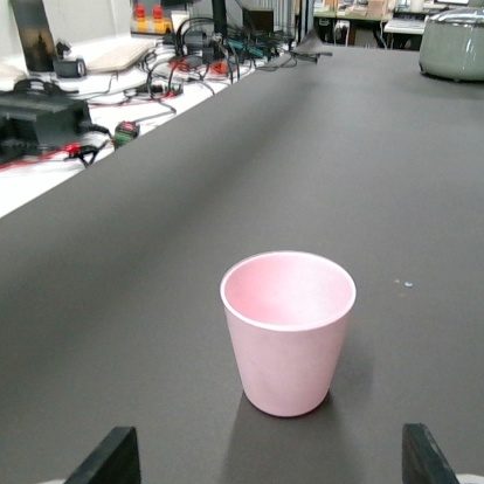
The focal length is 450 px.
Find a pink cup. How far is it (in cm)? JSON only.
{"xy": [289, 301], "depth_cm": 29.7}
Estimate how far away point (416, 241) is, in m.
0.477
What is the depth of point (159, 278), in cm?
40.1
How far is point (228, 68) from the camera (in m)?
1.196
